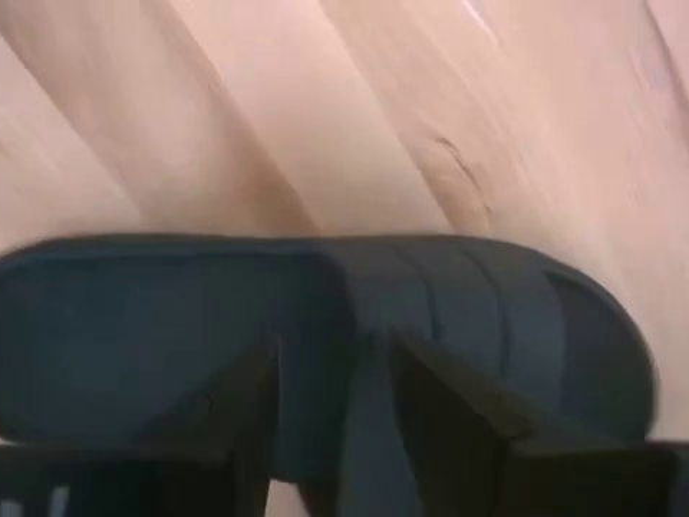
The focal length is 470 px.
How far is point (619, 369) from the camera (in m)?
0.17
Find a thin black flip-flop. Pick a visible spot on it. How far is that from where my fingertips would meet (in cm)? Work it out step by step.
Where the fingertips would meet: at (342, 339), depth ≈ 10.9 cm
Thin black flip-flop: at (104, 320), depth ≈ 16.5 cm
Forward = object depth - fingertip depth = 16.5 - 10.9 = 5.6 cm
Right of the fingertips ≈ -7.9 cm
Down from the fingertips ≈ 0.3 cm
Straight-line distance = √(forward² + right² + down²) = √(5.6² + (-7.9)² + 0.3²) = 9.7 cm
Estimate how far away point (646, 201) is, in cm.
17.1
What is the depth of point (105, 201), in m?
0.16
